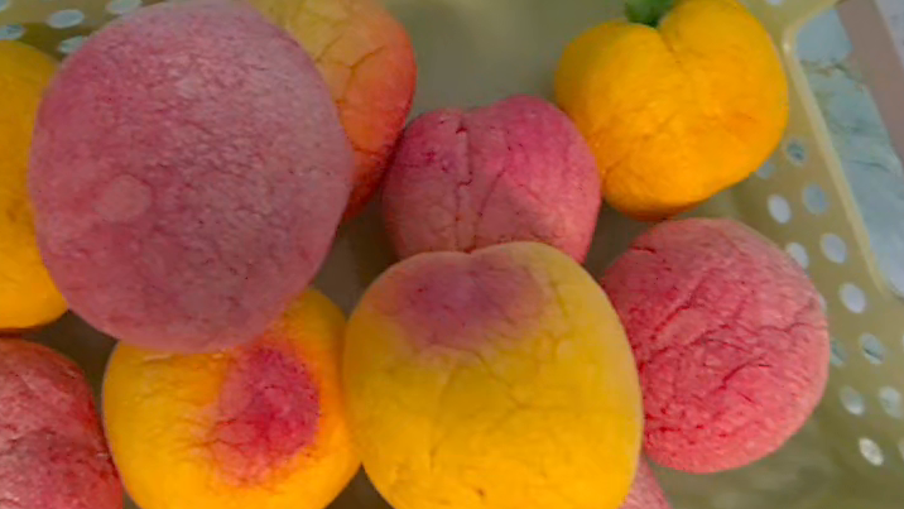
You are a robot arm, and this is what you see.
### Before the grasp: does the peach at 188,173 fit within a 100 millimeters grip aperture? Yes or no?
yes

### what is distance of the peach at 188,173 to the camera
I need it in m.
0.162 meters

